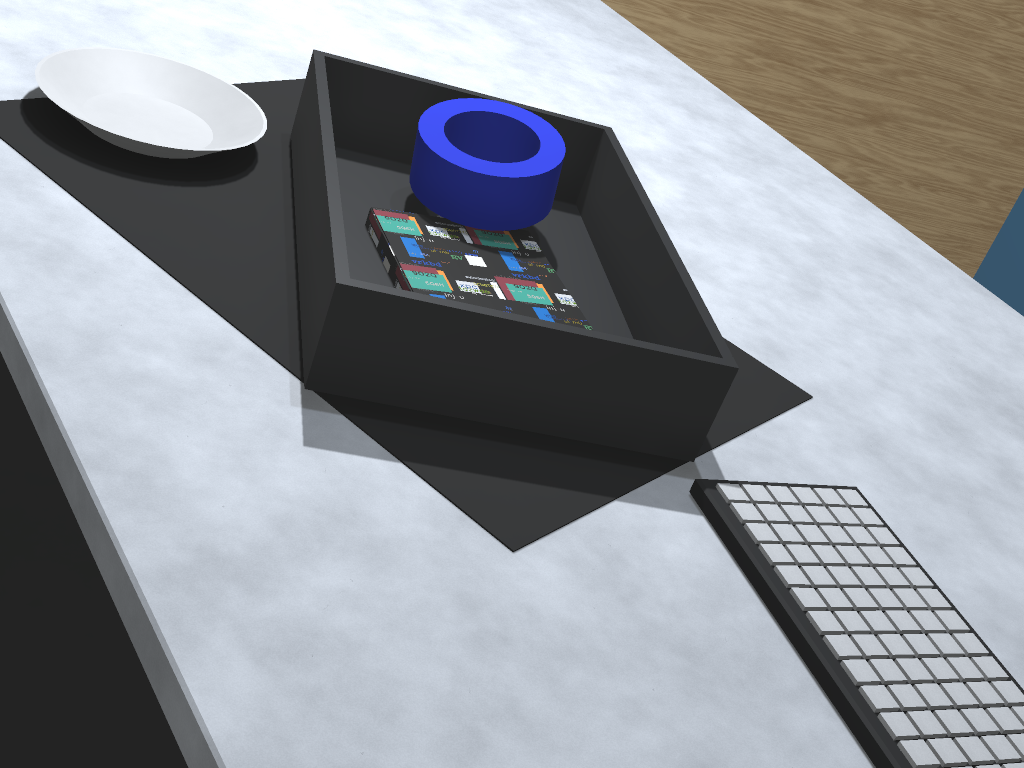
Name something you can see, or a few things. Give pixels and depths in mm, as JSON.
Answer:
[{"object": "plate", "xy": [150, 102], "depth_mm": 1094}]

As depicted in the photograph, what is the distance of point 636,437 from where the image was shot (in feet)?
2.916

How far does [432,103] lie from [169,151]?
23.4cm

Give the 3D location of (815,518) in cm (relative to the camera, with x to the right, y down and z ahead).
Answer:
(19.0, 8.4, 86.6)

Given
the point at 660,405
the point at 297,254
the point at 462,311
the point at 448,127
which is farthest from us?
the point at 448,127

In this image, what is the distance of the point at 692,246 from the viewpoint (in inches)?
48.23

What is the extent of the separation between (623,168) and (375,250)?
0.749 feet

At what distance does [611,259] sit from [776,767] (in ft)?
1.660

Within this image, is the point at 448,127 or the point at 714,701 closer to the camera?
the point at 714,701

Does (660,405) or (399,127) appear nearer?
(660,405)

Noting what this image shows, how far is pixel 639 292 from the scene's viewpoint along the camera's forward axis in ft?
3.377

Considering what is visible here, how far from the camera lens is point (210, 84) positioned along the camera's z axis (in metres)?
1.121

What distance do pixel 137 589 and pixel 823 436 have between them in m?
0.537

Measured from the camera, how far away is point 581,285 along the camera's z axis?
107.2 cm

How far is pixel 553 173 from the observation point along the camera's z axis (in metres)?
1.053

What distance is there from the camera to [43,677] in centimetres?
178.8

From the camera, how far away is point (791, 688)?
2.437 feet

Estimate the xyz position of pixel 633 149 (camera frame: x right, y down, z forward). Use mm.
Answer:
(122, -235, 1391)
